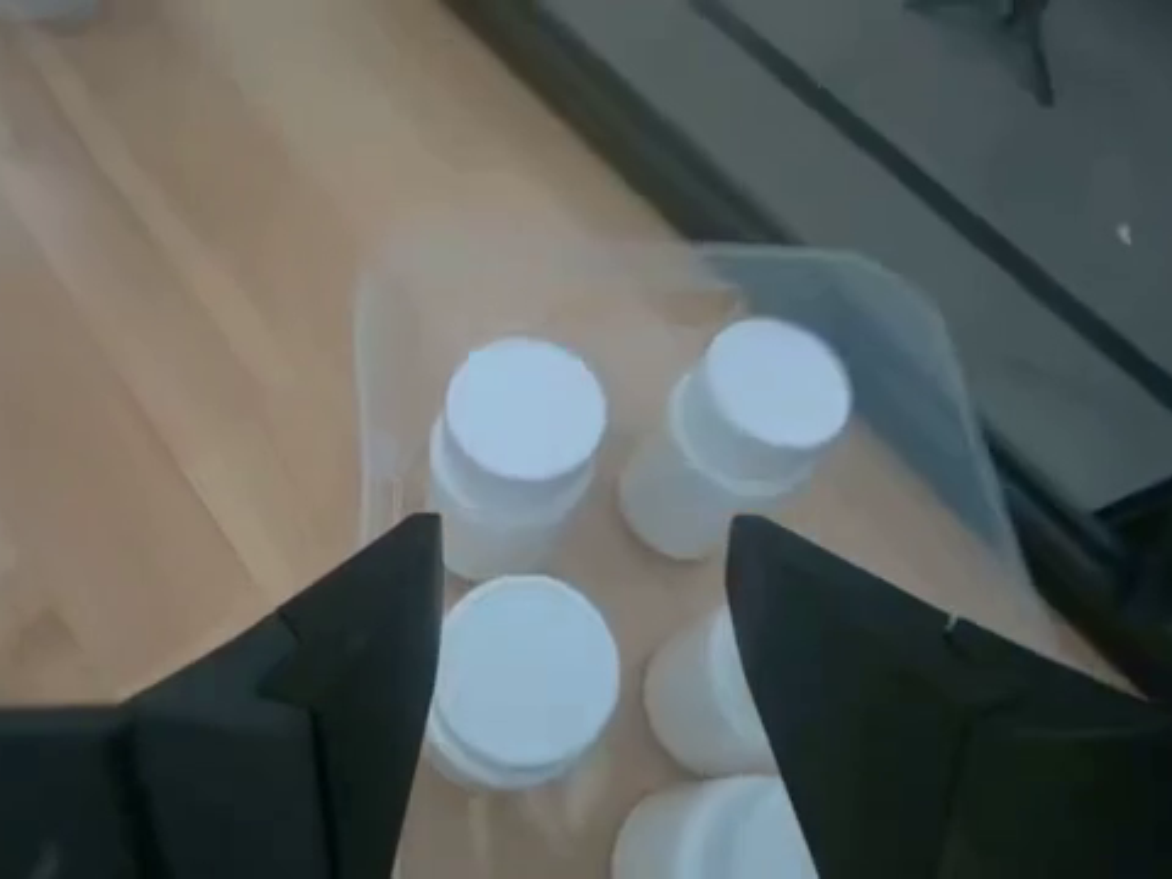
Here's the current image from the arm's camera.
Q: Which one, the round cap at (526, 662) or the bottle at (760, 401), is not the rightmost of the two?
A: the round cap
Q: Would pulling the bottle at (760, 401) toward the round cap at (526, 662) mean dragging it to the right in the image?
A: no
